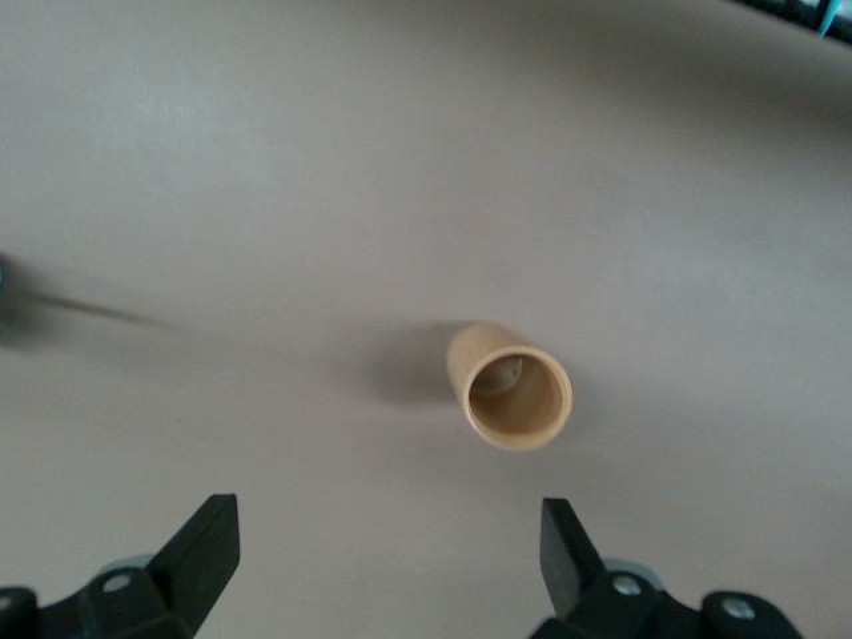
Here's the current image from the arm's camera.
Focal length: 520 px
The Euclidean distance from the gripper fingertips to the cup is 34.8 centimetres.
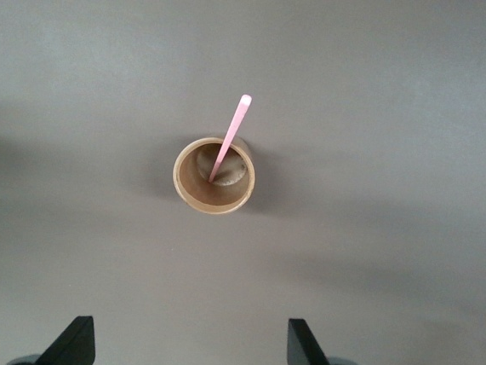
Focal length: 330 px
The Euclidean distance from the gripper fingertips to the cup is 25.0 centimetres.
